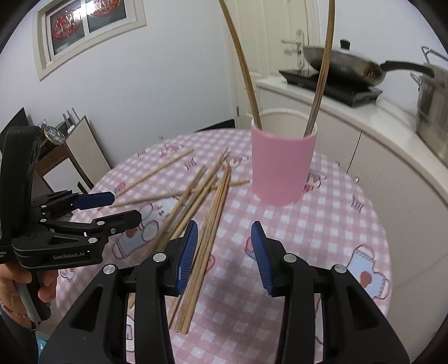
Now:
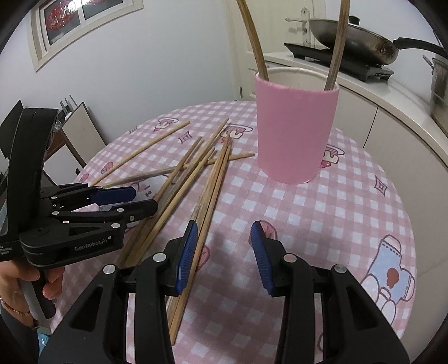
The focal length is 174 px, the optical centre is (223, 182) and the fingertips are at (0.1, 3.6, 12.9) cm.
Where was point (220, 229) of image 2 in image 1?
[223, 242]
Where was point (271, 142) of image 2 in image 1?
[262, 173]
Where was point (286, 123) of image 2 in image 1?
[274, 161]
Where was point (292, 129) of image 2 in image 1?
[278, 166]
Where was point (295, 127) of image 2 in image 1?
[280, 164]
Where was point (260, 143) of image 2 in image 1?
[254, 173]
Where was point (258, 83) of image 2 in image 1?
[252, 129]
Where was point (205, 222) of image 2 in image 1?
[211, 236]
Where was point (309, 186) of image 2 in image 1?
[293, 207]
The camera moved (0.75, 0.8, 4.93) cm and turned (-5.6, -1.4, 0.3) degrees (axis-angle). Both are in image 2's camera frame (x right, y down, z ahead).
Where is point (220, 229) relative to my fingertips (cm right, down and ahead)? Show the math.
Match in image 1: (223, 242)
Lens distortion: small
Corrected for the turn = (223, 242) rotated by (5.6, 1.4, -0.3) degrees = (227, 224)
Shift in x = 227 - 220 = 7 px, too small to triangulate
Depth ~ 16.3 cm
Right of the camera = (x - centre x) * depth / focal length = (220 - 223) * 16.3 / 174 = -0.3 cm
Down from the camera = (y - centre y) * depth / focal length = (229 - 182) * 16.3 / 174 = 4.4 cm
From the fingertips = (right, down, depth) - fingertips = (-0.3, 4.4, 16.3) - (0.1, 3.6, 12.9) = (-0.4, 0.8, 3.4) cm
Between the fingers? no
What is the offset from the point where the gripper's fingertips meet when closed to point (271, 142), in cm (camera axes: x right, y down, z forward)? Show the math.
Match in image 1: (262, 173)
Lens distortion: too large to triangulate
Depth ~ 16.1 cm
Right of the camera ~ 4.7 cm
Down from the camera ~ -3.9 cm
From the fingertips = (right, down, depth) - fingertips = (4.7, -3.9, 16.1) - (0.1, 3.6, 12.9) = (4.6, -7.5, 3.2) cm
Between the fingers? no
